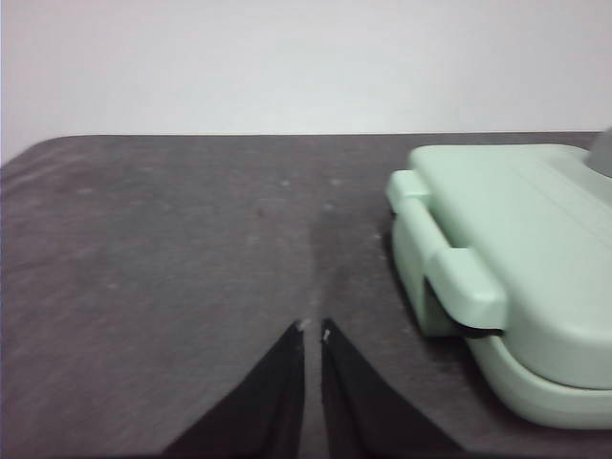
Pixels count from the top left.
Input: Tell me the distance between the surface at x=389, y=387 and the surface at x=300, y=155.
Output: Approximately 56.0 cm.
Input: I'd like the distance from the camera to the surface at x=441, y=143.
Output: 68.0 cm or so.
Input: When you look at this picture and think about how far things are from the camera, which would you say is nearer, the surface at x=541, y=382 or the surface at x=127, y=165?
Output: Closer: the surface at x=541, y=382
Input: which one closer to camera, the surface at x=300, y=155 or the surface at x=389, y=387?
Output: Pretty sure it's the surface at x=389, y=387.
Input: How far off is the surface at x=450, y=137 from whoever took this picture?
Output: Depth: 71.0 cm.
Input: distance from camera to the surface at x=56, y=48?
Output: That's 62.1 cm.
Input: how far between the surface at x=541, y=382 and the surface at x=56, y=48
Output: About 71.2 cm, straight-line.
